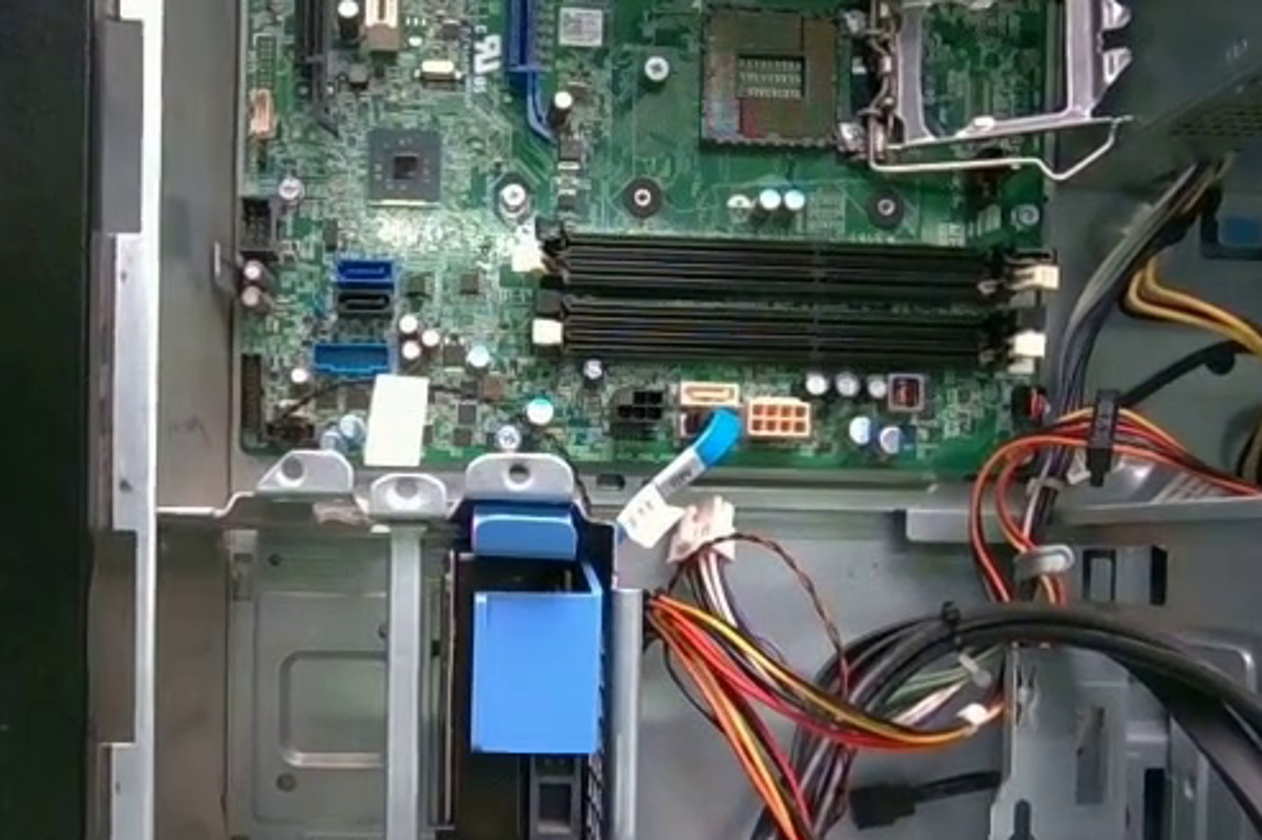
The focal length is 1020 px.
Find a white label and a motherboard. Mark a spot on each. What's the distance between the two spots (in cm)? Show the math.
White label: at (579, 29), depth ≈ 30.6 cm
Motherboard: at (556, 177), depth ≈ 30.6 cm
Gap in the image plane ≈ 4.6 cm
Depth gap = 30.6 − 30.6 = 0.0 cm
Distance = √(gap in the image plane² + depth gap²) = √(4.6² + 0.0²) = 4.6 cm
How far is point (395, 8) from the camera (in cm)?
29.1
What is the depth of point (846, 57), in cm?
30.8
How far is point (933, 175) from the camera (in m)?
0.311
